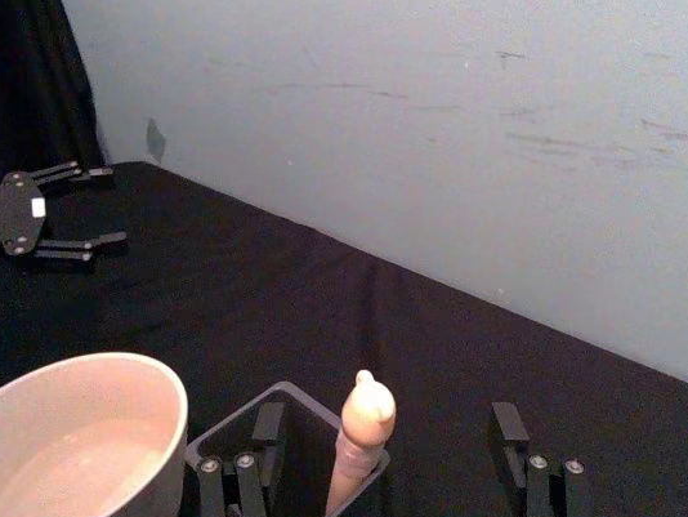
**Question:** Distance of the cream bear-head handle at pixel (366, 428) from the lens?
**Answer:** 0.162 m.

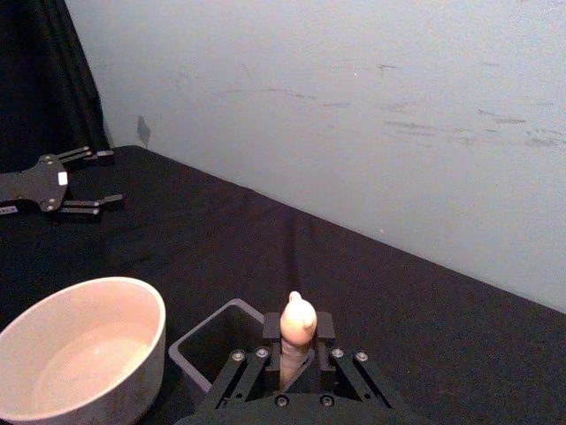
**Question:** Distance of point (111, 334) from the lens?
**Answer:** 0.331 m.

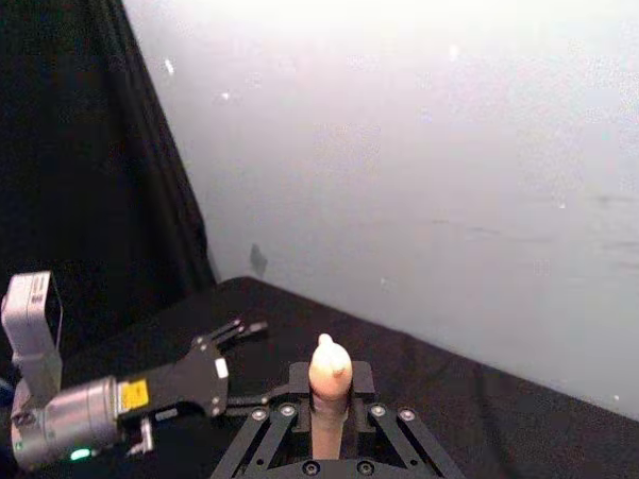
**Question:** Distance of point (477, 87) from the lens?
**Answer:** 0.400 m.

